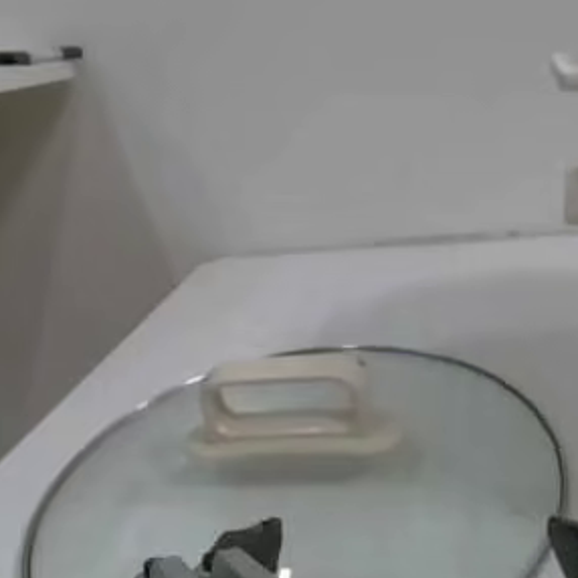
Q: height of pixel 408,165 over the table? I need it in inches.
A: Approx. 3.1 inches.
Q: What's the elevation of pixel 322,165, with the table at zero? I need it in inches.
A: Approx. 3.4 inches.
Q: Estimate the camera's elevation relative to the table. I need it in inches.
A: Approx. 8.8 inches.
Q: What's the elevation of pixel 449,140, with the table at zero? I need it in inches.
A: Approx. 3.9 inches.
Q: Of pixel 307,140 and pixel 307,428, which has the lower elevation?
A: Pixel 307,428.
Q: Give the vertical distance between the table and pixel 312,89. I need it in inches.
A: Approx. 6.2 inches.
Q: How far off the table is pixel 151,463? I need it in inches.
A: Approx. 0.0 inches.
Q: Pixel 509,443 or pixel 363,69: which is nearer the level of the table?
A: Pixel 509,443.
